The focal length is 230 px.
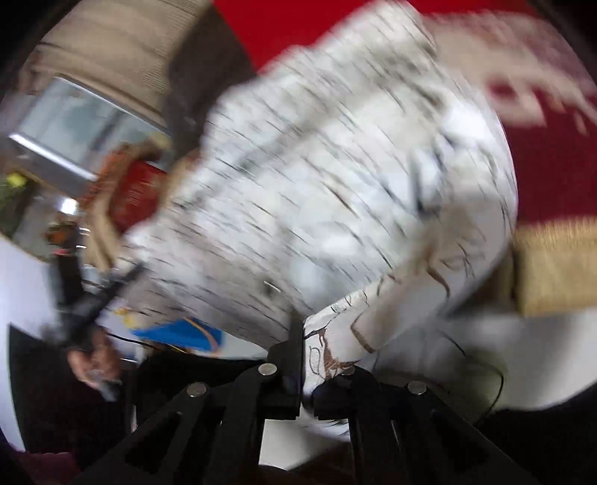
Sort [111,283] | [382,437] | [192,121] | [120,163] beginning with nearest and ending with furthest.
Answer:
[382,437] < [111,283] < [120,163] < [192,121]

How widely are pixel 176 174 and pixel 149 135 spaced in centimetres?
59.1

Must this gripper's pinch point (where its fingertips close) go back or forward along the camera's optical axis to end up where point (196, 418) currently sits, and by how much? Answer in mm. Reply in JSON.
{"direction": "back", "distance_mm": 77}

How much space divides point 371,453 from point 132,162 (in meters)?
1.01

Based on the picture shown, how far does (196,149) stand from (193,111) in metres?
0.17

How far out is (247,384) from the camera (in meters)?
0.07

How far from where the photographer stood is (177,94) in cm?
68.1

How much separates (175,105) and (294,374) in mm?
1163

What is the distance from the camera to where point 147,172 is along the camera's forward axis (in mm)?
722

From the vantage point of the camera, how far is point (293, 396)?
0.07 metres

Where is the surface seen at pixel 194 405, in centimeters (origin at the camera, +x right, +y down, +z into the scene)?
(-3.5, 4.6, 5.7)

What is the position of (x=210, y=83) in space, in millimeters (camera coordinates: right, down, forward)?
(-327, -637, 578)

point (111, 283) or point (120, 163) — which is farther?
point (120, 163)

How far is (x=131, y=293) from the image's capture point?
0.24 metres

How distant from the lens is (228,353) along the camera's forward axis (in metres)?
0.90

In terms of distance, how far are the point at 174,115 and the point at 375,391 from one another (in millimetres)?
1236

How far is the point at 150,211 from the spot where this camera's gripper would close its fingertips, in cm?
88.9

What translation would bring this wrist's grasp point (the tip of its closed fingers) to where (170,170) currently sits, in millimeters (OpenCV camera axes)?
(-573, -438, 688)

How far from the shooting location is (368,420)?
0.05 m

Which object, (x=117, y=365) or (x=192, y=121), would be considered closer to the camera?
(x=117, y=365)

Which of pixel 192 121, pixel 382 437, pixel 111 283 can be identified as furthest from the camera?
pixel 192 121

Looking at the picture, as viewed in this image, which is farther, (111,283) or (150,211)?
(150,211)

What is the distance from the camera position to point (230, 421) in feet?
0.18

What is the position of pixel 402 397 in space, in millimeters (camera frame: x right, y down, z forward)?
(35, 47, 64)

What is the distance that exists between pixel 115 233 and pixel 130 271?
1.786 feet

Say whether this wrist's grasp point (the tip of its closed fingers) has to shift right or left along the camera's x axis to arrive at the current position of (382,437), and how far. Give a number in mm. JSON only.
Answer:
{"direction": "right", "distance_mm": 21}
